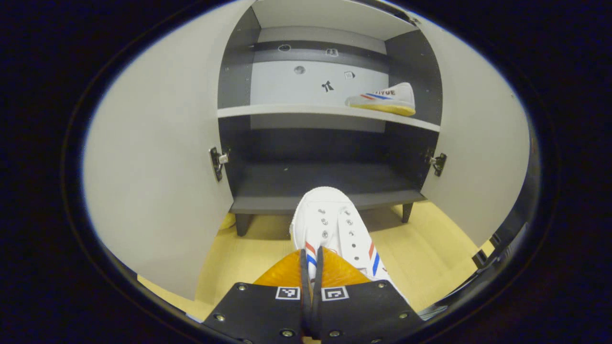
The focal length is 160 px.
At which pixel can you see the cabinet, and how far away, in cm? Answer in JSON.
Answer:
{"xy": [236, 91], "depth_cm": 28.0}

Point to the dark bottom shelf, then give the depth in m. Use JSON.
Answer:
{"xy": [306, 184], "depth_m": 0.327}

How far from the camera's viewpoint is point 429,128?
21.4 cm

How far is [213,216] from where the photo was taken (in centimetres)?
18.5

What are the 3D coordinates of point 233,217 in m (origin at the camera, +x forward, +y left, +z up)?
(0.307, 0.164, -0.108)

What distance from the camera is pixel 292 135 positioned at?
45.6 centimetres

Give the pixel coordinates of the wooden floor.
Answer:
(425, 258)

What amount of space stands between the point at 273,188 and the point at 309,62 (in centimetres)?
45.5

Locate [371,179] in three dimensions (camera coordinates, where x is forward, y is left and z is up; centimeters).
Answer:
(34.8, -16.0, -1.4)

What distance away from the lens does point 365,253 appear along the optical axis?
121mm

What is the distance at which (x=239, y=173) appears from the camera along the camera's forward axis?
1.082ft

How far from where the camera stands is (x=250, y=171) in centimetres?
38.0

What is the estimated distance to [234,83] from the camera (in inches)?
9.99

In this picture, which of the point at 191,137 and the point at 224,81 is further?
the point at 224,81

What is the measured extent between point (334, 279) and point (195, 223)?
0.166m

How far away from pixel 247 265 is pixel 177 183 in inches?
8.97

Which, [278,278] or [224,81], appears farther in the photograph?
[224,81]

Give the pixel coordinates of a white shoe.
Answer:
[330,224]

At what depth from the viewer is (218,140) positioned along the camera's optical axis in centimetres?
21.0

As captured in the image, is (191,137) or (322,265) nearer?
(322,265)

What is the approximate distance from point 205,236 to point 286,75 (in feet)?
1.687
